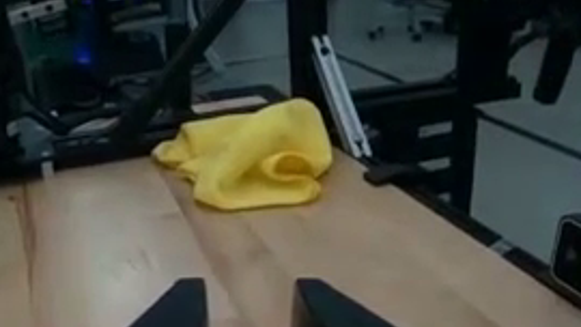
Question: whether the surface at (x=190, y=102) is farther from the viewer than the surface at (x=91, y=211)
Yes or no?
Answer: yes

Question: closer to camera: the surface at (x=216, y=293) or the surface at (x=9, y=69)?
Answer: the surface at (x=216, y=293)

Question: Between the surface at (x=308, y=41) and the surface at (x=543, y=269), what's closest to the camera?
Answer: the surface at (x=543, y=269)

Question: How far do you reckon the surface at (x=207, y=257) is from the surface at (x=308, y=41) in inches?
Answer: 13.7 inches

